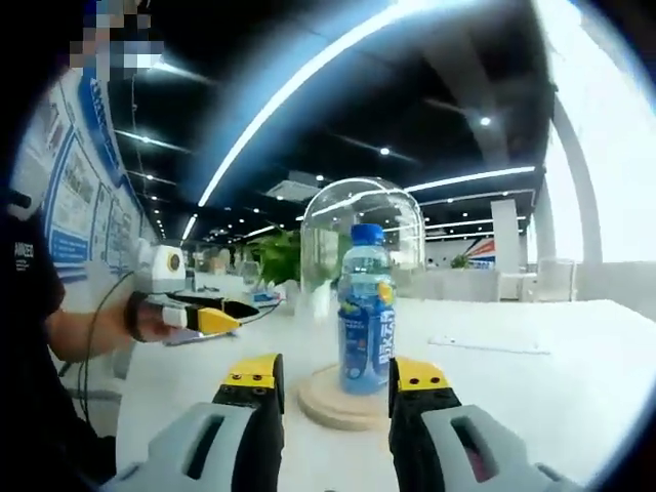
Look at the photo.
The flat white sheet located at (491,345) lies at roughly 0.338 m from the camera.
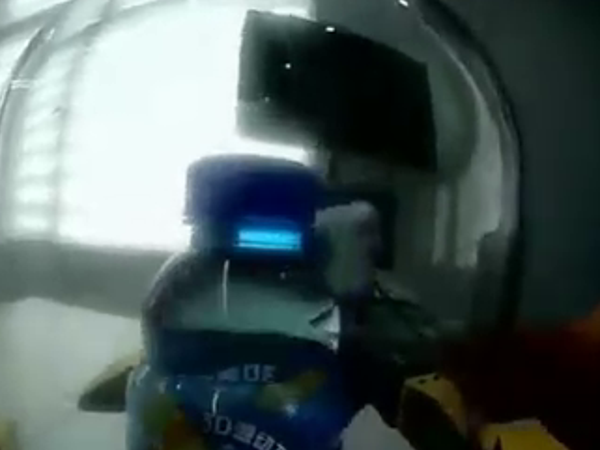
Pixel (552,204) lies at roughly 1.137 m from the camera.
